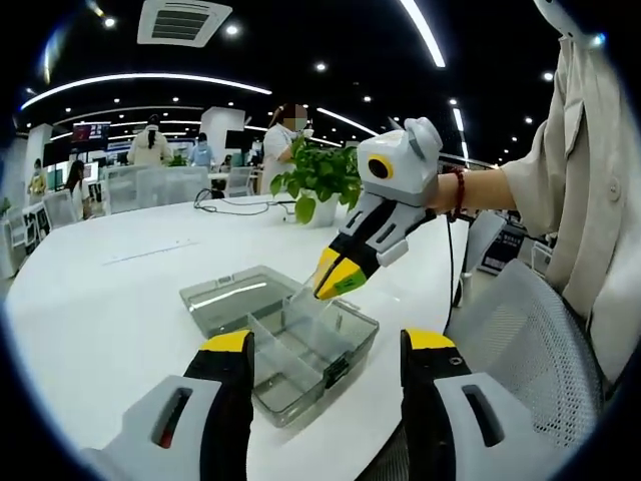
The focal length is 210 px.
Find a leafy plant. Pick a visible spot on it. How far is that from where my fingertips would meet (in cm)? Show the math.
Where the fingertips would meet: pixel (331, 338), depth ≈ 11.6 cm
Leafy plant: pixel (326, 170), depth ≈ 66.3 cm
Ahead = object depth − fingertip depth = 66.3 − 11.6 = 54.7 cm
Right of the fingertips ≈ -0.3 cm
Down from the fingertips ≈ -28.3 cm
Distance = √(ahead² + right² + down²) = √(54.7² + (-0.3)² + (-28.3)²) = 61.6 cm
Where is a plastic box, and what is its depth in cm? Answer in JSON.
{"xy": [310, 340], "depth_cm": 24.6}
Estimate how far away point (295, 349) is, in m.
0.235
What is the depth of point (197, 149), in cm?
310.0
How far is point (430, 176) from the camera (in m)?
0.179
